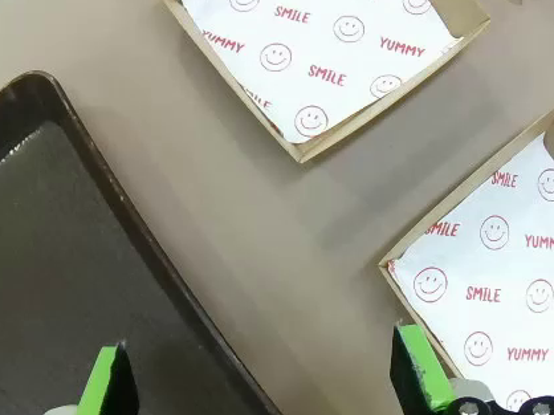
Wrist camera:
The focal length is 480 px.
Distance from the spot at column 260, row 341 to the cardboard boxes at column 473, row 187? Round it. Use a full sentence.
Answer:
distance from the cardboard boxes at column 473, row 187 to the spot at column 260, row 341 is roughly 14 centimeters
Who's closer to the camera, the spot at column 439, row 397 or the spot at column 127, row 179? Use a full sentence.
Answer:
Between the spot at column 439, row 397 and the spot at column 127, row 179, the one closer to the camera is the spot at column 439, row 397.
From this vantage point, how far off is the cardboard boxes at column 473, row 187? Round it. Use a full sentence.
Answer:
From the viewpoint of this photo, the cardboard boxes at column 473, row 187 is 24 centimeters away.
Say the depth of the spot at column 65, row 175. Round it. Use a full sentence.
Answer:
The range from the camera to the spot at column 65, row 175 is 26 centimeters.
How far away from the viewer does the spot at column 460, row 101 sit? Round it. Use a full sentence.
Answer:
The spot at column 460, row 101 appears at a camera distance of 25 centimeters.
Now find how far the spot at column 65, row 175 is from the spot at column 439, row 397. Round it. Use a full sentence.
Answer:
Measured point to point, the spot at column 439, row 397 and the spot at column 65, row 175 are 23 centimeters apart.
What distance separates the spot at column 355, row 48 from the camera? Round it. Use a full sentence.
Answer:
The z-distance from the camera to the spot at column 355, row 48 is 26 centimeters.
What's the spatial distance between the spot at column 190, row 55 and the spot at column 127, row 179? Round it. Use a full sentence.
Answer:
The distance separating the spot at column 190, row 55 and the spot at column 127, row 179 is roughly 8 centimeters.
